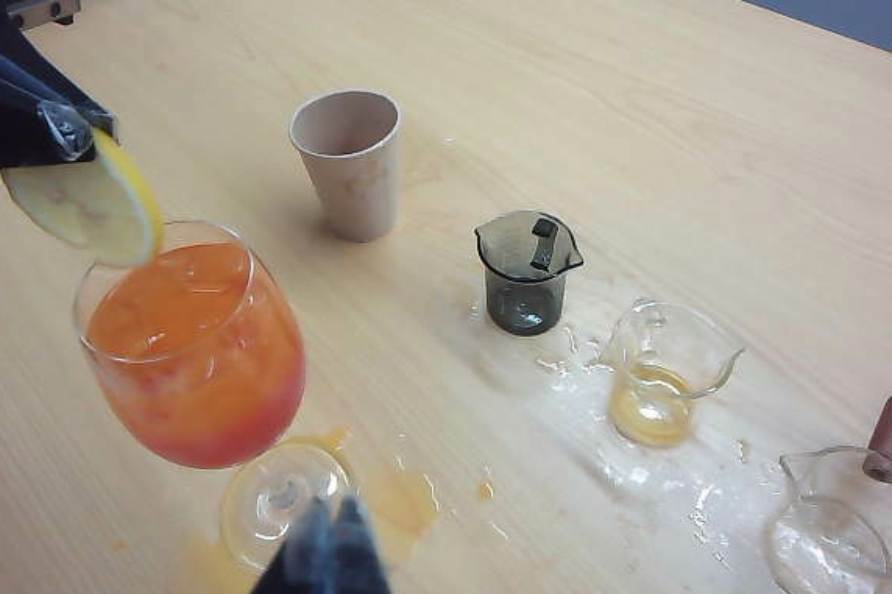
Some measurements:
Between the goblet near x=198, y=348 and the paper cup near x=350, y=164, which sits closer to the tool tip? the goblet
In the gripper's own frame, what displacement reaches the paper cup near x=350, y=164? left by 3.2 cm, then down by 12.1 cm, then forward by 35.5 cm
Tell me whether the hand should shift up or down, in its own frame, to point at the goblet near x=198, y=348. down
